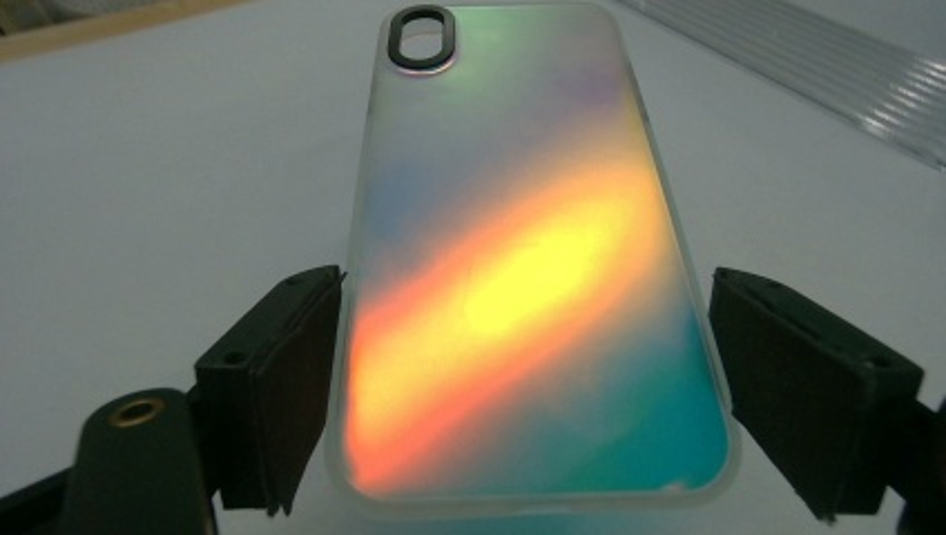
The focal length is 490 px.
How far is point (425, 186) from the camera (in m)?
0.10
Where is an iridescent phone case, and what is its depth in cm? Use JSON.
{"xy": [529, 393], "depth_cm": 8.4}
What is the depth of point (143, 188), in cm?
21.0
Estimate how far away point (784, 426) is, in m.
0.08
